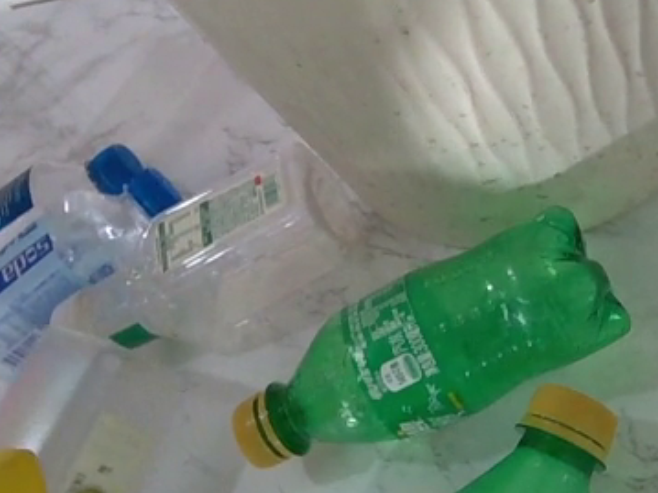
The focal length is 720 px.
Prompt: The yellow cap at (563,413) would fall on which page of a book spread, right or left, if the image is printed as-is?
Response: right

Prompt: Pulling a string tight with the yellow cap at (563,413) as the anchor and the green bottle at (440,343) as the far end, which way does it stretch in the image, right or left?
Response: left

